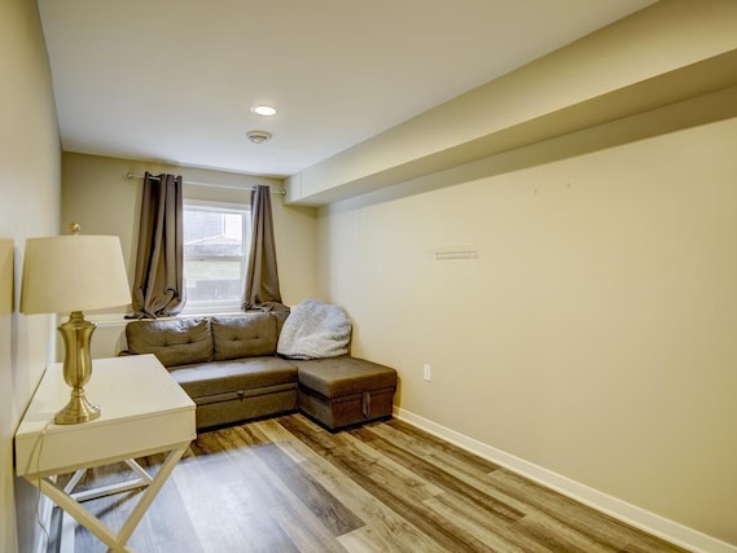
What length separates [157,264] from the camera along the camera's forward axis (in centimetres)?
395

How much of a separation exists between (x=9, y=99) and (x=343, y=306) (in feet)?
11.5

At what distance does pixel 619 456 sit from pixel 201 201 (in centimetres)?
403

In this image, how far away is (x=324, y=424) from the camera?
11.5 feet

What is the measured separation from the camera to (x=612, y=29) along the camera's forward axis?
1.88 meters

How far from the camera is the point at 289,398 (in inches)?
150

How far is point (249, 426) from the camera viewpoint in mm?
3559

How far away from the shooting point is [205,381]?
3.40 m

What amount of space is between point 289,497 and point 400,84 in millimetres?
2419

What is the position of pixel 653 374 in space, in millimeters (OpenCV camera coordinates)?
(1395, 483, 2155)

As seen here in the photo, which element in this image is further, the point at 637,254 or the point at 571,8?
the point at 637,254

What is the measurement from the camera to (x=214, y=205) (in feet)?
14.6

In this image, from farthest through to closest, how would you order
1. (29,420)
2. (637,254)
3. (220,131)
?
(220,131), (637,254), (29,420)

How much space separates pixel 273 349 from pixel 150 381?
7.80ft

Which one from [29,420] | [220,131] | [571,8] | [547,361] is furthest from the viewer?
[220,131]

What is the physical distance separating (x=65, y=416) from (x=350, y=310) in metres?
3.10

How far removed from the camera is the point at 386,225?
12.8 feet

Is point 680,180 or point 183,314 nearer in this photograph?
point 680,180

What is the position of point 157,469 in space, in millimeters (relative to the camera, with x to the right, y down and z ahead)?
(-1380, 1260, 2805)

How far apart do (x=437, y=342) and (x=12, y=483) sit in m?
2.64

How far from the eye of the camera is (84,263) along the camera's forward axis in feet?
4.37

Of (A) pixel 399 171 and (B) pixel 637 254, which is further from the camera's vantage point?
(A) pixel 399 171

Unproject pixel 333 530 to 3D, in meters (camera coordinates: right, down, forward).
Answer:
(-0.18, 1.26, 2.15)
